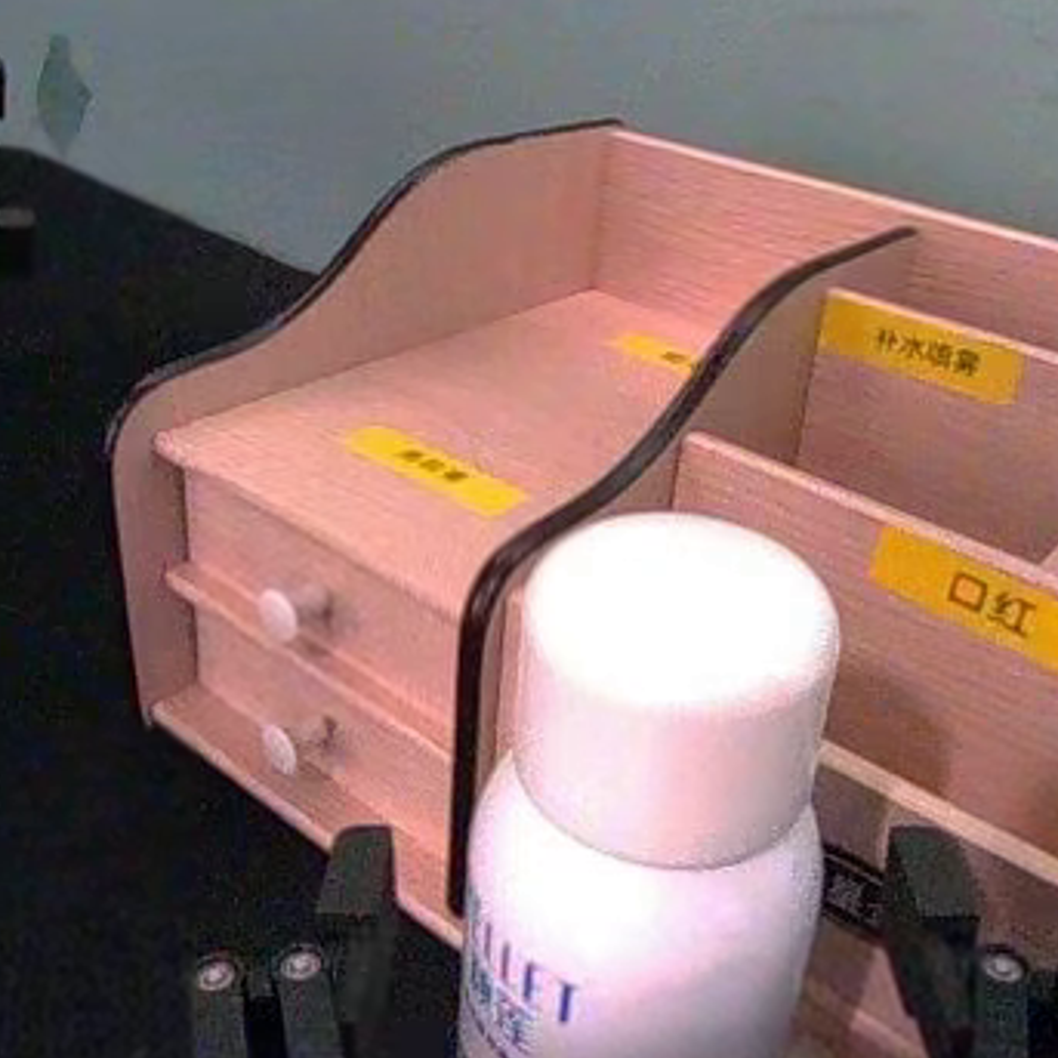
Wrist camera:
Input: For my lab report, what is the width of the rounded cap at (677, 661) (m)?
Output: 0.033
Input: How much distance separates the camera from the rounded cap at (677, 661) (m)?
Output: 0.124
